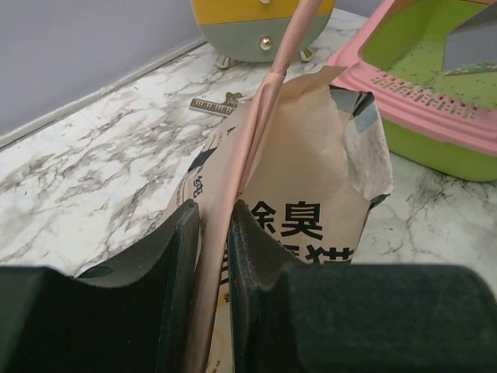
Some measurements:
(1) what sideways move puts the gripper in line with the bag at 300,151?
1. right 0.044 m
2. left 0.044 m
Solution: 1.
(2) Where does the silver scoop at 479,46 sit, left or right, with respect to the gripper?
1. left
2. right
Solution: 2.
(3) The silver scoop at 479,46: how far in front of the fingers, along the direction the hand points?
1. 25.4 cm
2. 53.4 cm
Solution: 1.
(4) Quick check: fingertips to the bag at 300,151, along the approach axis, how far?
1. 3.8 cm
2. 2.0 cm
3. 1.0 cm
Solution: 1.
